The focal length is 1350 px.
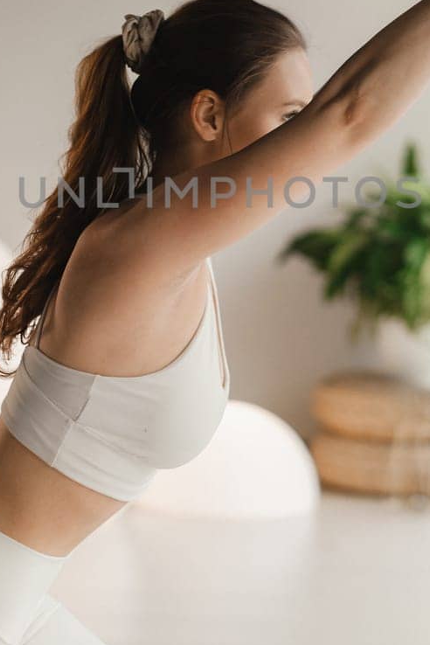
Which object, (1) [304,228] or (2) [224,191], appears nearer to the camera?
(2) [224,191]

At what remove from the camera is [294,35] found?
1.40 m

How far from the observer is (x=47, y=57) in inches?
176

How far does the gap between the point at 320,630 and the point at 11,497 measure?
1812mm

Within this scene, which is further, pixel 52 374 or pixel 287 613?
pixel 287 613

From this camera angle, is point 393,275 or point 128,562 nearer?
point 128,562

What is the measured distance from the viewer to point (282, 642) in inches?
114

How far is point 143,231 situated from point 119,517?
2.77 m

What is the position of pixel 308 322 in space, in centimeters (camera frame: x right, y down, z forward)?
(32, 0, 458)

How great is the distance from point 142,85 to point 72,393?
364mm

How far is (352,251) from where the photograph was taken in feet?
13.7

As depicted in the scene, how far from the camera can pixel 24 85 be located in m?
4.48

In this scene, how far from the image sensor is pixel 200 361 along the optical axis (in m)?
1.31

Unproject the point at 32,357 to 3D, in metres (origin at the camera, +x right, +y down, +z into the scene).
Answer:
(-0.18, 0.03, 1.31)

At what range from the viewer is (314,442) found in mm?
4297

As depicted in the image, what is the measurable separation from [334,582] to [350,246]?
3.99ft

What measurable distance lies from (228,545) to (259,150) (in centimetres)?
253

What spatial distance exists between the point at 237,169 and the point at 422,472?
3.00 metres

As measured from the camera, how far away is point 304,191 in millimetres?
4257

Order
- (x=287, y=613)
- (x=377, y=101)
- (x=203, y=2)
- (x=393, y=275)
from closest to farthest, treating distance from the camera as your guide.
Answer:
1. (x=377, y=101)
2. (x=203, y=2)
3. (x=287, y=613)
4. (x=393, y=275)

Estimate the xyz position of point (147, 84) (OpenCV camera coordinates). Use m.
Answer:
(-0.07, -0.25, 1.43)

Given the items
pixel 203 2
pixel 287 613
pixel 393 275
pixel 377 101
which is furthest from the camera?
pixel 393 275

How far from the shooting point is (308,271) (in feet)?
15.0
